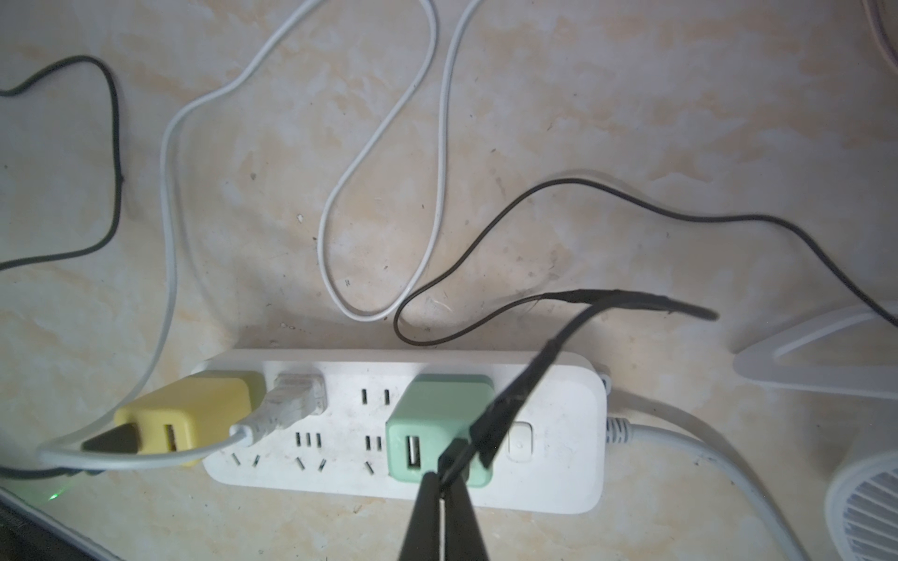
[INFO] fingertip-to-yellow adapter at (185, 415) distance: 11.6cm.
[INFO] the white power strip at (329, 454) along-axis offset from fingertips: 5.4cm.
[INFO] the white power strip at (329, 454) lateral side relative to the gripper: Left.
[INFO] distance from camera to the green adapter at (444, 402): 13.2cm.
